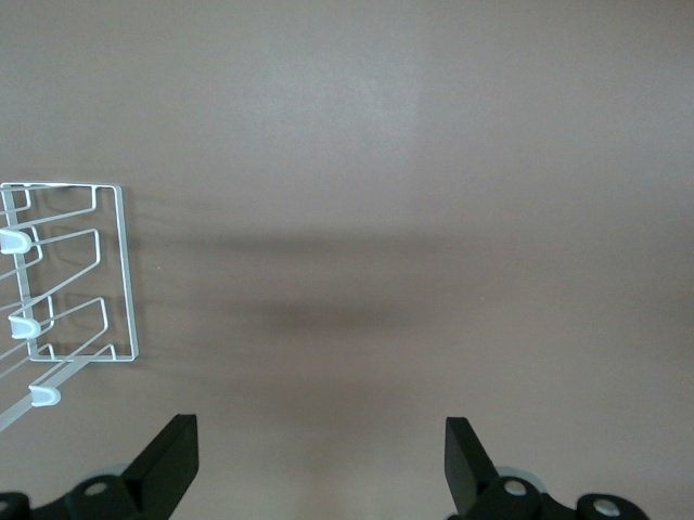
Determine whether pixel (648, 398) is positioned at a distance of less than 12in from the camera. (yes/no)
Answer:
no
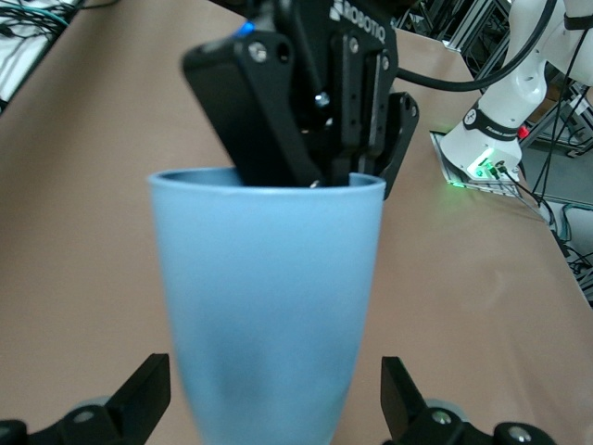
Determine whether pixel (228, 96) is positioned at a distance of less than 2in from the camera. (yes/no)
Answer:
no
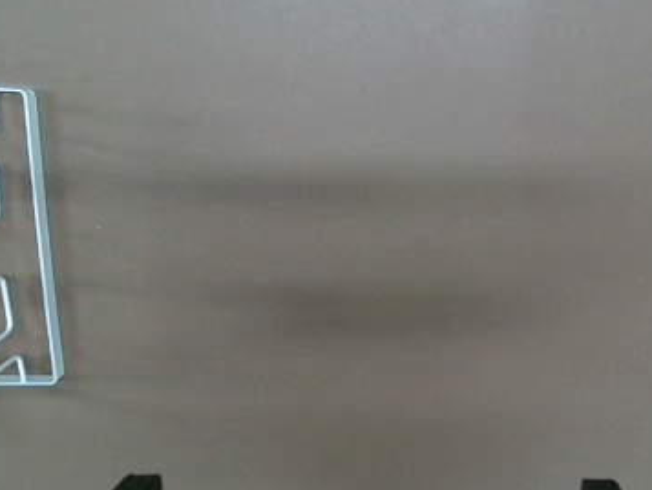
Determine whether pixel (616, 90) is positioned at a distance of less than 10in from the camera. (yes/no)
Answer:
no
